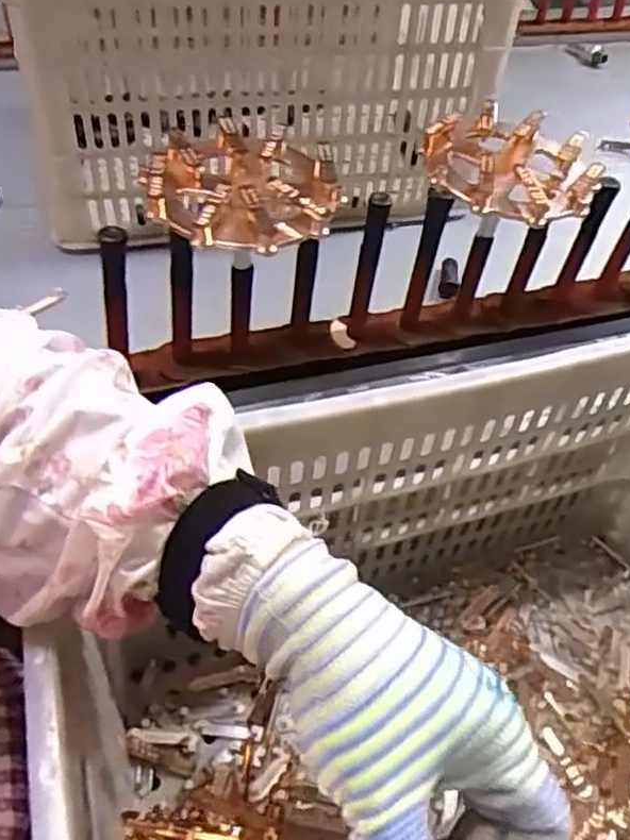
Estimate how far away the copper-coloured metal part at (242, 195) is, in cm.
49.8
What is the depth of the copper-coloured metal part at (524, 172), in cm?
56.1
